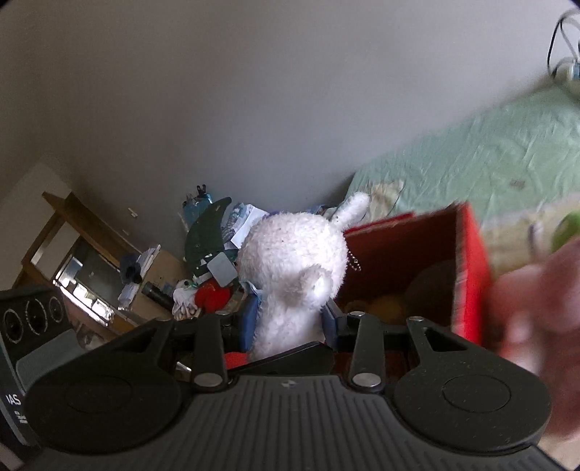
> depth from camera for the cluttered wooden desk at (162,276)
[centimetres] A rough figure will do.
112 centimetres
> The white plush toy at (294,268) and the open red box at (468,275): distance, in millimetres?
106 millimetres
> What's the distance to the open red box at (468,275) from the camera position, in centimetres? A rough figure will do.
13 centimetres
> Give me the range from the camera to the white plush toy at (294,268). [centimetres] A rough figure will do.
12 centimetres
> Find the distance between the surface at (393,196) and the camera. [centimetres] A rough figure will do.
46 centimetres
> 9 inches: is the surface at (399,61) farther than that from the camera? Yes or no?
yes
